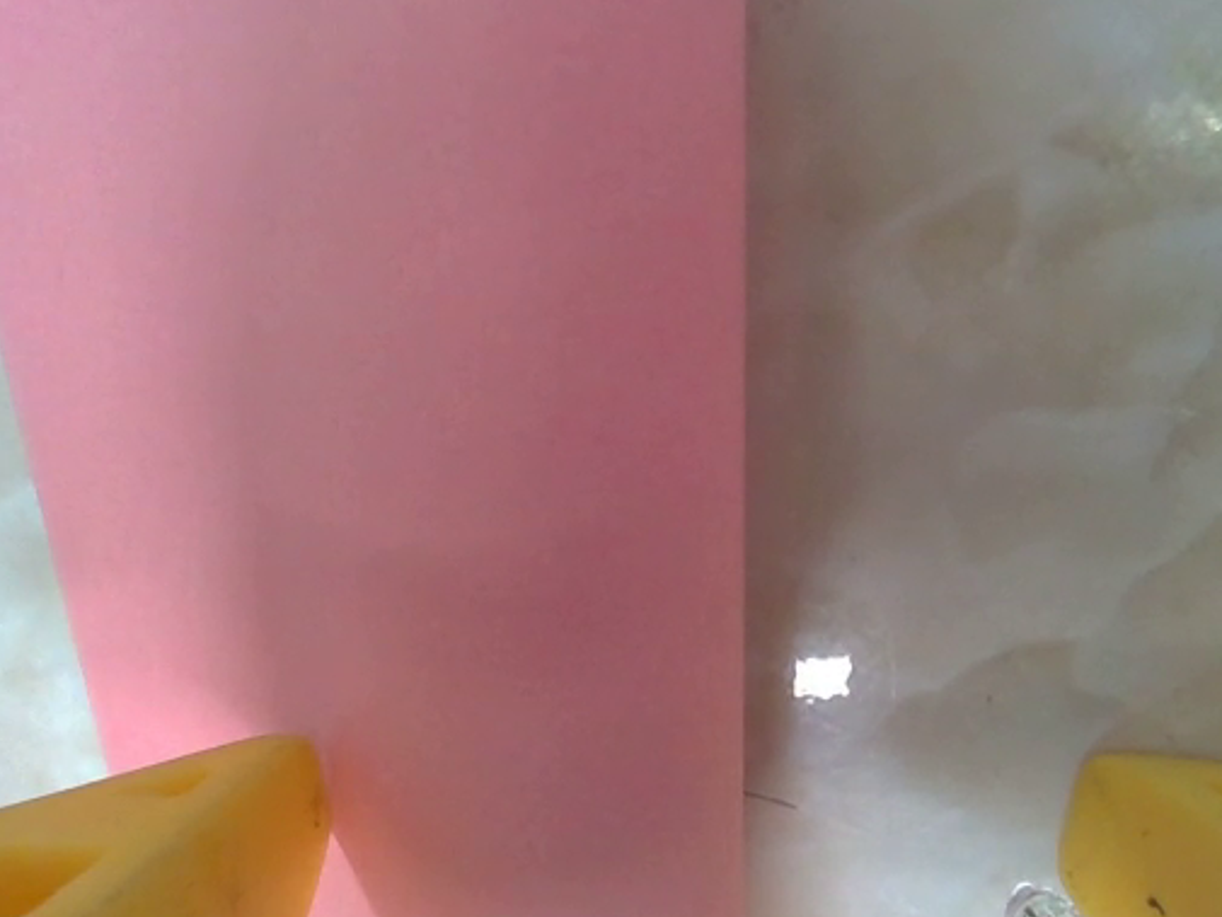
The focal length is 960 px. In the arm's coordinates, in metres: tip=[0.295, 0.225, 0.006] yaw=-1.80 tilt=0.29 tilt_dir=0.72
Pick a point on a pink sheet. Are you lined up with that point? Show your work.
Pink sheet: at (344, 127)
Where the gripper would land: (718, 768)
Error right in the picture ≈ -0.033 m
Error up in the picture ≈ 0.062 m
Picture right, in the arm's axes = (cos(yaw), sin(yaw)) = (cos(-1.80), sin(-1.80)) = (-0.227, -0.974)
Picture up, in the arm's axes = (-sin(yaw), cos(yaw)) = (0.974, -0.227)
Move = error right × picture right + error up × picture up = -0.033 × (-0.227, -0.974) + 0.062 × (0.974, -0.227) = (0.068, 0.018) m
New position = tip + move = (0.295, 0.225) + (0.068, 0.018) = (0.363, 0.243) m
Distance to move = √(0.068² + 0.018²) = 0.070 m
Lined up (within 0.02 m)? 0.070 ≥ 0.02, so no
